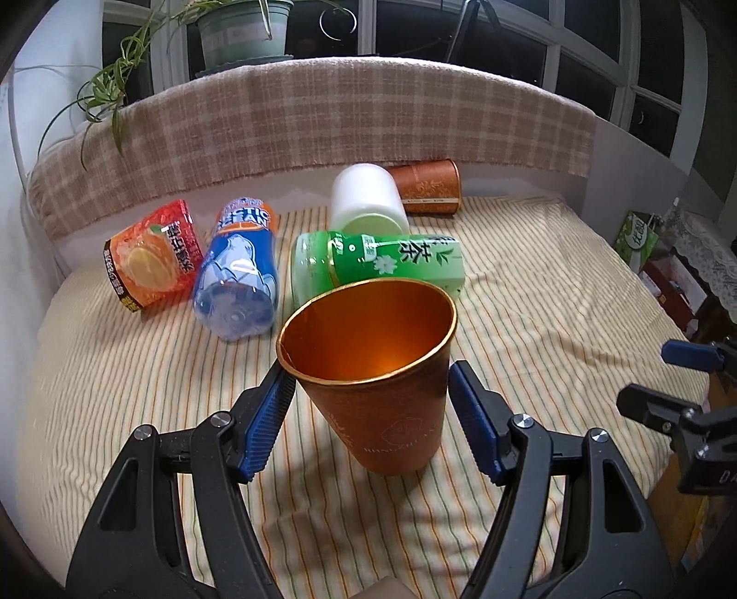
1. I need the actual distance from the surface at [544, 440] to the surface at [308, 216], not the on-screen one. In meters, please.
roughly 0.327 m
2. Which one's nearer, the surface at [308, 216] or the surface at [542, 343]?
the surface at [542, 343]
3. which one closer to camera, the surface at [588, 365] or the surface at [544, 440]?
the surface at [544, 440]
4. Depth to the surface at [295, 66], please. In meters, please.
roughly 0.217 m
